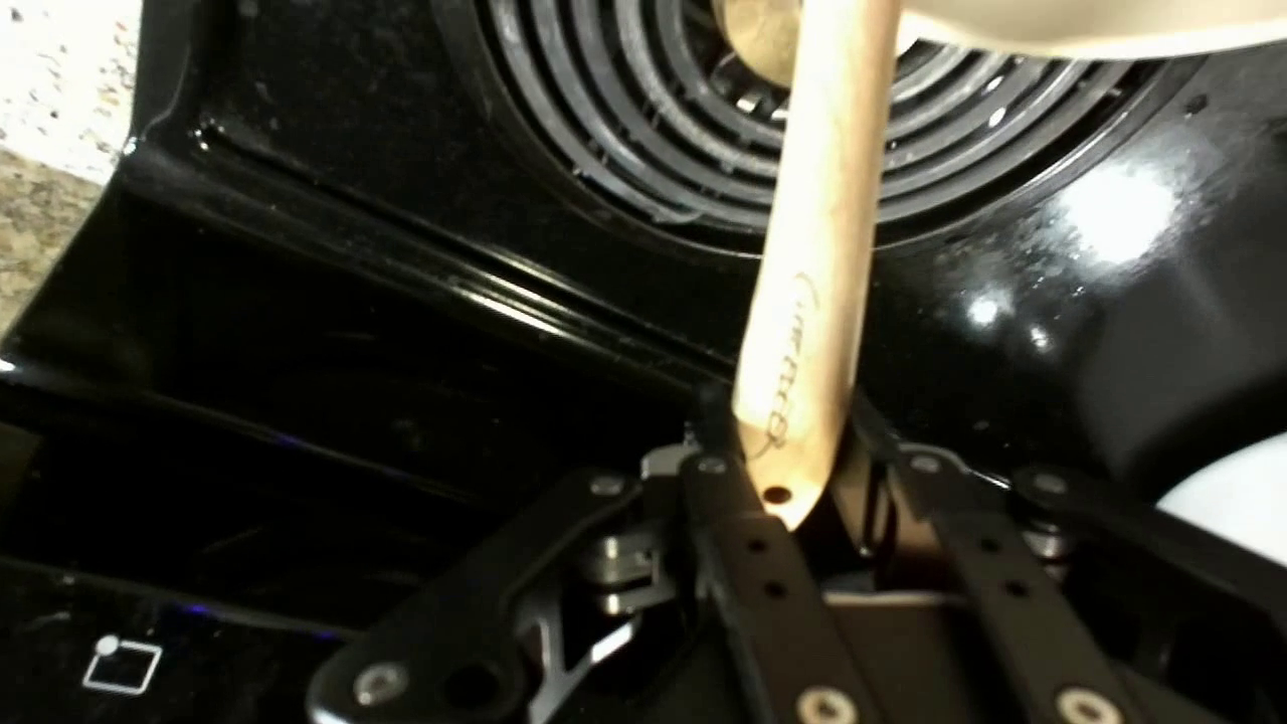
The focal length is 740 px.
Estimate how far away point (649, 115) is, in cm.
23.6
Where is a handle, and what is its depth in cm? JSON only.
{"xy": [797, 363], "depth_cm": 15.0}
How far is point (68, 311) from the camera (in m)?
0.233
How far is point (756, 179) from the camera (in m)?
0.256
